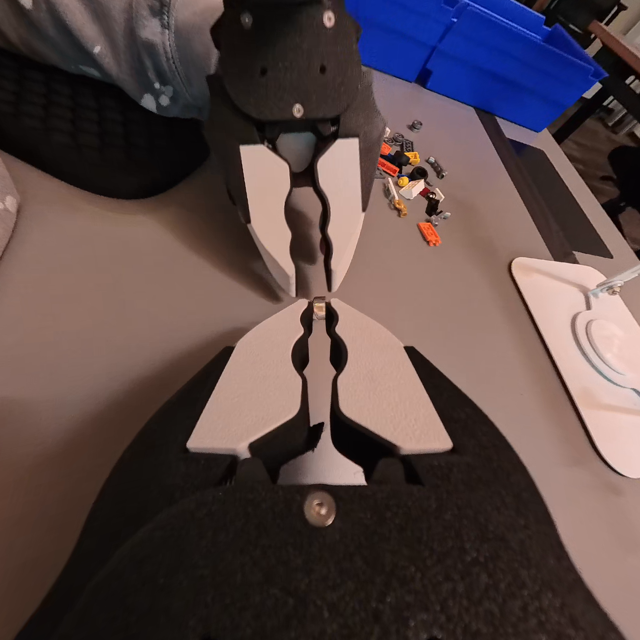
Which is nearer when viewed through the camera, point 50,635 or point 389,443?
point 50,635

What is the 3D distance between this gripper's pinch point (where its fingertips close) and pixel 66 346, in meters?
0.147

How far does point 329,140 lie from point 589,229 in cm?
47.7

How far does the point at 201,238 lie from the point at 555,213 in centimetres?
49.0

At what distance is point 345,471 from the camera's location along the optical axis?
0.166 m

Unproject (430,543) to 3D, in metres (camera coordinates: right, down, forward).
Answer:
(0.019, 0.038, 0.045)

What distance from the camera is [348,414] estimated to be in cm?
7.1

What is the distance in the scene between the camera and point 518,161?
1.460ft

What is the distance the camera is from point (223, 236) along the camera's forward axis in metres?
0.217

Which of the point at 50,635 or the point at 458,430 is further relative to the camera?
the point at 458,430

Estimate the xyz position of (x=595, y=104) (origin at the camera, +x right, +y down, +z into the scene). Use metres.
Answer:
(1.712, -1.339, 1.666)

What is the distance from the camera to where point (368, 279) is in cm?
24.1

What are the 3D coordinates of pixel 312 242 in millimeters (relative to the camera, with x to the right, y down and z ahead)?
(-7, -69, 241)

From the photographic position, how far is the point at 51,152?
188 millimetres

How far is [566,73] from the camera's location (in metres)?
0.439

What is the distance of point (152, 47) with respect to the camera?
0.181 m

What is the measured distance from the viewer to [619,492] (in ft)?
0.708

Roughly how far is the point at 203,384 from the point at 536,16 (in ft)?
2.885

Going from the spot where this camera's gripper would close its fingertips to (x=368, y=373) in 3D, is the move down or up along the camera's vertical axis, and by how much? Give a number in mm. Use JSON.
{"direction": "down", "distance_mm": 25}

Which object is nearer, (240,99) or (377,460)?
(377,460)

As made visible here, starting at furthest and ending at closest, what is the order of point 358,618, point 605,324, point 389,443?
point 605,324
point 389,443
point 358,618

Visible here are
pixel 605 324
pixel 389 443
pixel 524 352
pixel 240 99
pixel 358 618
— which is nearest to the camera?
pixel 358 618

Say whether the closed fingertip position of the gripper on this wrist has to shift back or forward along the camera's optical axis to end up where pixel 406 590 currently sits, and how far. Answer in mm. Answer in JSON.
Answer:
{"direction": "back", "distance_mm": 104}

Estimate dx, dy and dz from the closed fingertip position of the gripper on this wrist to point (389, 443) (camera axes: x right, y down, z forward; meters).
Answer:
(0.017, 0.038, -0.080)

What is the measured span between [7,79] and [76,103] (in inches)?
1.79

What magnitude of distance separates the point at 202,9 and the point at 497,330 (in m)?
0.330

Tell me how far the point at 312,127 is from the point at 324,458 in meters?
0.198
